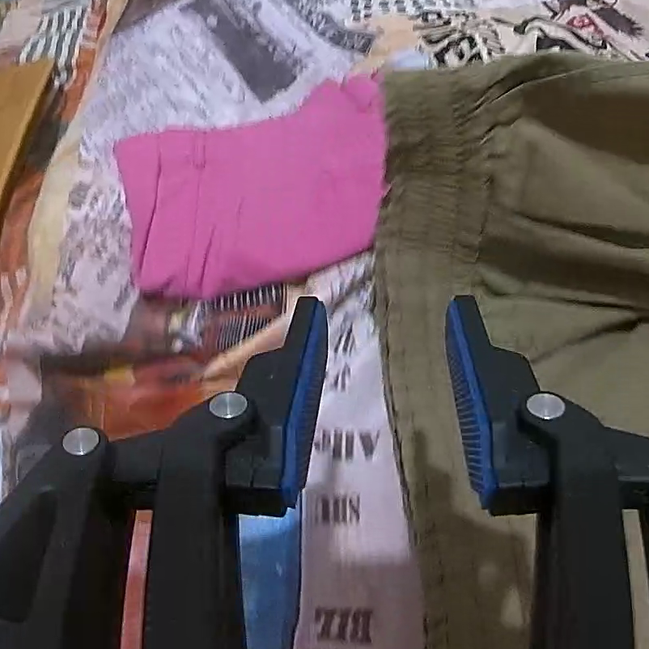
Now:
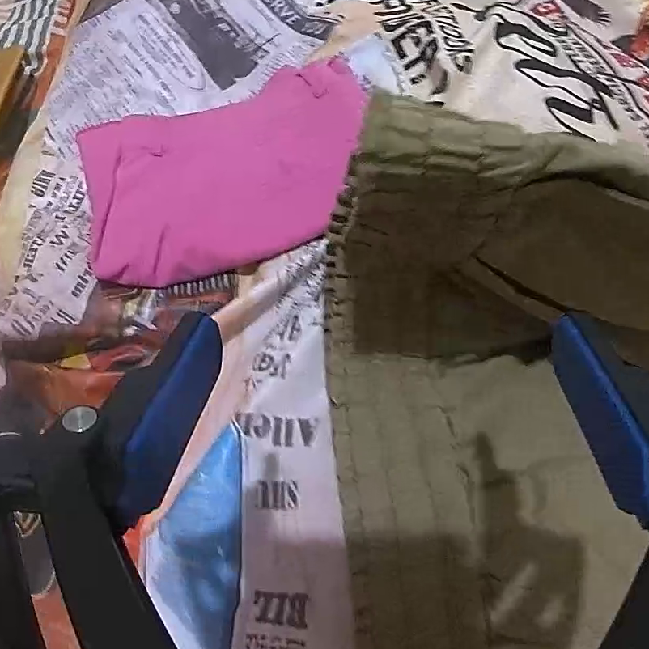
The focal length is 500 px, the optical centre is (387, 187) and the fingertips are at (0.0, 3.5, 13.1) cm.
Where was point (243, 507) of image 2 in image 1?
[302, 523]
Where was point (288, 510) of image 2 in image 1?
[350, 523]
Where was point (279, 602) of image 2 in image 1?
[341, 618]
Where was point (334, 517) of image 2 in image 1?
[398, 528]
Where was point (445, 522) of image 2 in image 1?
[519, 527]
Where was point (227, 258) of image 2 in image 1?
[276, 270]
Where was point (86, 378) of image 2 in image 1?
[131, 393]
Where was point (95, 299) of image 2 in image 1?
[138, 312]
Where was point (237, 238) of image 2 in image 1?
[285, 249]
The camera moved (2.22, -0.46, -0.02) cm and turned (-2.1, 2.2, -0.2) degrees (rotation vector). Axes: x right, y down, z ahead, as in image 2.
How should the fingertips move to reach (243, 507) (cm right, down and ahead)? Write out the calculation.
Match in image 1: (302, 523)
Lens distortion: too large to triangulate
Estimated depth ≈ 20.0 cm
Right of the camera ≈ -7.1 cm
Down from the camera ≈ 15.7 cm
From the fingertips = (right, down, depth) - fingertips = (-7.1, 15.7, 20.0) - (0.0, 3.5, 13.1) = (-7.1, 12.2, 6.9) cm
Between the fingers? no
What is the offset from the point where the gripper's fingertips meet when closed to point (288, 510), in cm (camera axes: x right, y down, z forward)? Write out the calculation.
Match in image 1: (350, 523)
Lens distortion: too large to triangulate
Estimated depth ≈ 20.1 cm
Right of the camera ≈ -4.8 cm
Down from the camera ≈ 15.6 cm
From the fingertips = (right, down, depth) - fingertips = (-4.8, 15.6, 20.1) - (0.0, 3.5, 13.1) = (-4.8, 12.1, 7.0) cm
Between the fingers? no
